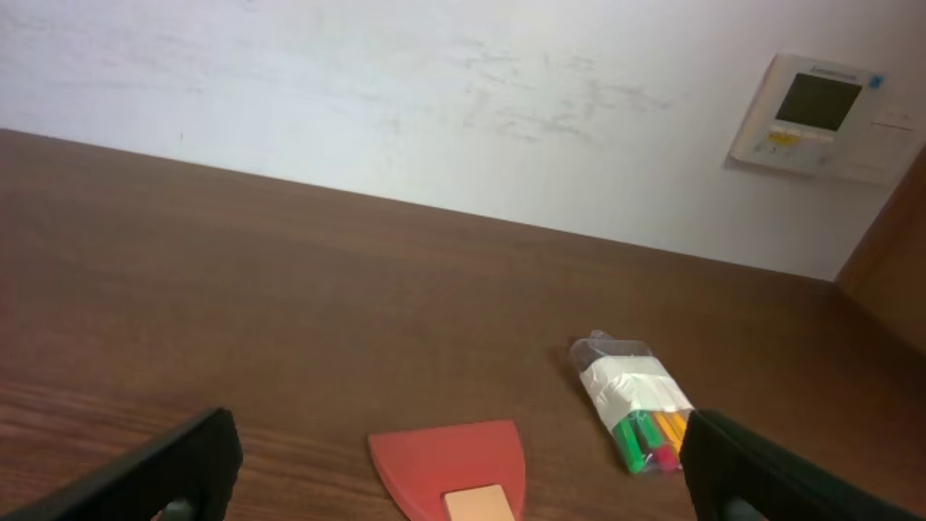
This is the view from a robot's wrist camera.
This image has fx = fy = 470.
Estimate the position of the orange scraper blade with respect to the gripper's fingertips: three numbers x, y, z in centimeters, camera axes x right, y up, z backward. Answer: (-0.5, -9.0, -18.1)
